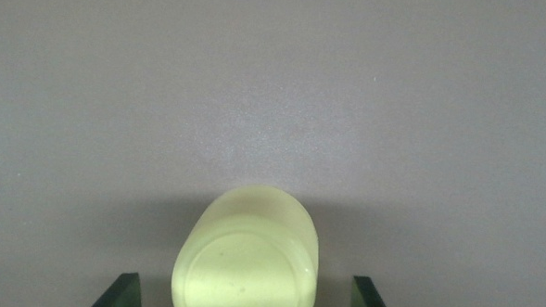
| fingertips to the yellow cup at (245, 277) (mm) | 32 |
